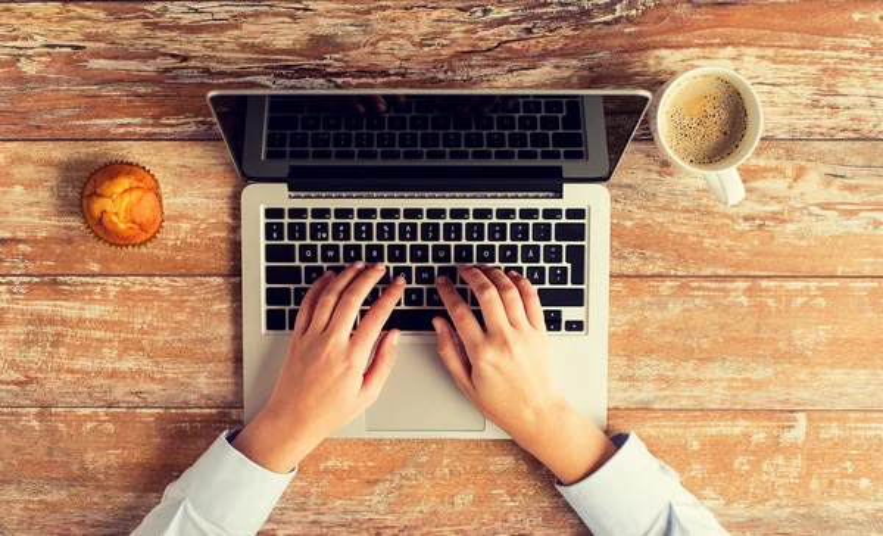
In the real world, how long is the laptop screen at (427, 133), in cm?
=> 33.3 cm
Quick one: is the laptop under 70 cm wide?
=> yes
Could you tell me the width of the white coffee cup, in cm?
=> 9.1 cm
